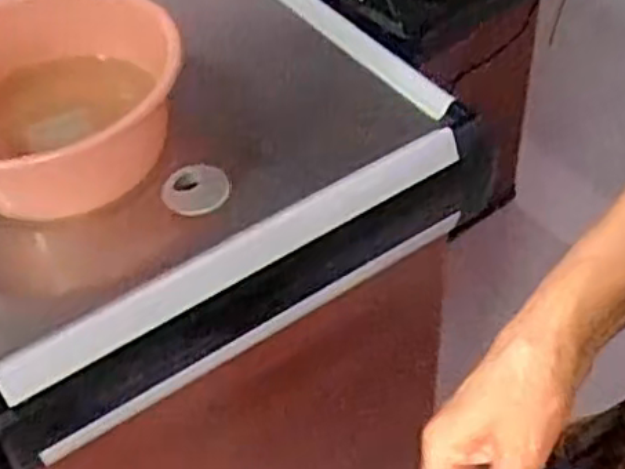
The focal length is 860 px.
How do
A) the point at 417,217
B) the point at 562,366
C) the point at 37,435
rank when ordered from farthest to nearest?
the point at 417,217
the point at 37,435
the point at 562,366

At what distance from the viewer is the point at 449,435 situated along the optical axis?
17.12 inches

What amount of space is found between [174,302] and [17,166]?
180 mm

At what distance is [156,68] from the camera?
0.900 metres

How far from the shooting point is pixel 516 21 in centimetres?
120.9

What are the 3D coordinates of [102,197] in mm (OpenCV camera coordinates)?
(-199, -35, 821)

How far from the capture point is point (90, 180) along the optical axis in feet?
2.595

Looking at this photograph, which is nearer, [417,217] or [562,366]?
[562,366]

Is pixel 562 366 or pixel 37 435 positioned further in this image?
pixel 37 435

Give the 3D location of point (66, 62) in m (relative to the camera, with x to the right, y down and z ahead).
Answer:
(-0.255, -0.178, 0.893)

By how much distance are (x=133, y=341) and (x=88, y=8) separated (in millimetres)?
334

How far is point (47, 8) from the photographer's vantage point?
0.847 m

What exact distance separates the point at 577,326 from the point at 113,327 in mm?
446

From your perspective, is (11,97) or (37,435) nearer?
(37,435)

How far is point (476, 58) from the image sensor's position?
1.251 metres

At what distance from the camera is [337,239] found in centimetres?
83.2

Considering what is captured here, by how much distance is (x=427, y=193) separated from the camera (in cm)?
86.9

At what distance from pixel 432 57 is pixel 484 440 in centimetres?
77.9

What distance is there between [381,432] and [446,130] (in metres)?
0.628

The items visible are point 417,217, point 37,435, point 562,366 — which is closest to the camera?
point 562,366

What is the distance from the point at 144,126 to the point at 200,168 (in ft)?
0.337

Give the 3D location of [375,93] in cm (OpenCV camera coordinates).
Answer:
(6.7, -15.0, 91.2)

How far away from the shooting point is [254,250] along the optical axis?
796 millimetres
